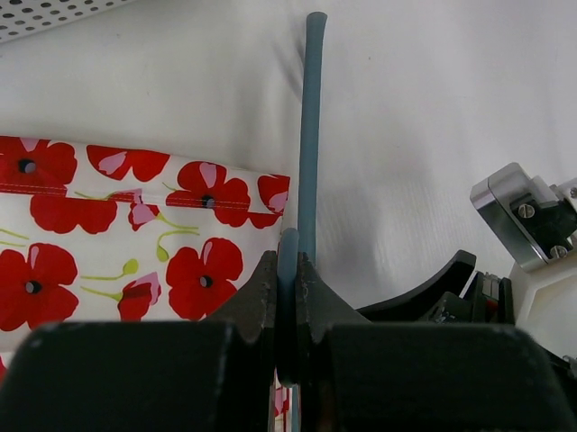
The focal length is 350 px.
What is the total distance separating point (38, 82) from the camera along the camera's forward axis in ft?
0.821

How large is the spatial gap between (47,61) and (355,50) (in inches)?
9.19

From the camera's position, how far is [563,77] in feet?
1.058

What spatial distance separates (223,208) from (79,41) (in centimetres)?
15.9

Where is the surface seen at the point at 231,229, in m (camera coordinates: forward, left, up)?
(0.257, 0.041, -0.013)

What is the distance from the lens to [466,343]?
0.032m

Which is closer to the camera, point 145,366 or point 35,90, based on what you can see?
point 145,366

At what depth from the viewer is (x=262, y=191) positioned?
0.263 metres

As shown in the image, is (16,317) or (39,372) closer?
(39,372)

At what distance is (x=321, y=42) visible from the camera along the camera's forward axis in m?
0.280

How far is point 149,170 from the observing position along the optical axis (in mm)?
248

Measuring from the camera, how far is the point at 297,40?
0.925ft

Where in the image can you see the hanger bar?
[311, 135]

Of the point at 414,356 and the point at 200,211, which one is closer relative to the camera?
the point at 414,356

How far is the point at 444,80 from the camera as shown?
30.3cm

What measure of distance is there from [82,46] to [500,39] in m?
0.349

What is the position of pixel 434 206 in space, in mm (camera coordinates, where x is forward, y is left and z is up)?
(299, -126, 4)

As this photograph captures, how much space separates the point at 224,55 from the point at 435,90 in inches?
7.12
